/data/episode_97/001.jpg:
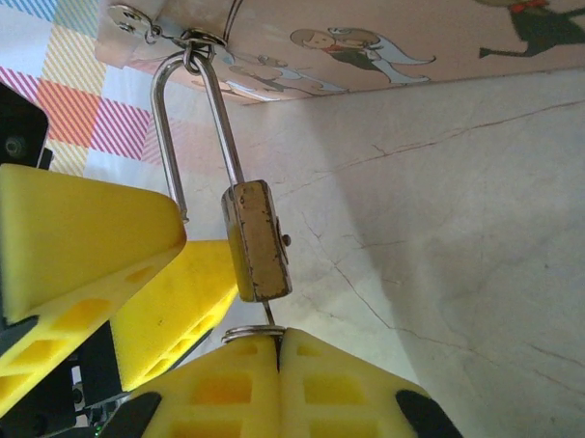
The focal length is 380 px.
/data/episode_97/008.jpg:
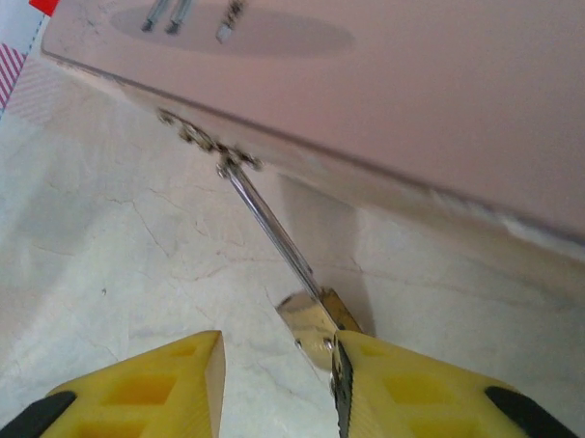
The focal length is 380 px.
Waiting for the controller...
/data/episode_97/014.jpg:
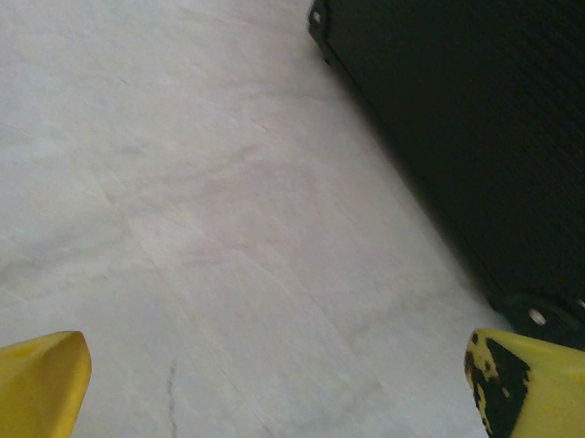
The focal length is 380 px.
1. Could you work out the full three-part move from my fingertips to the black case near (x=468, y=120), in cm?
10 centimetres right, then 3 centimetres up, then 13 centimetres forward
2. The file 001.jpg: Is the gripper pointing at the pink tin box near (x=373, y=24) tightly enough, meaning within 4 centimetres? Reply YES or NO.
NO
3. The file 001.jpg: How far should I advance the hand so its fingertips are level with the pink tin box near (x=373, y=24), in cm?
about 2 centimetres
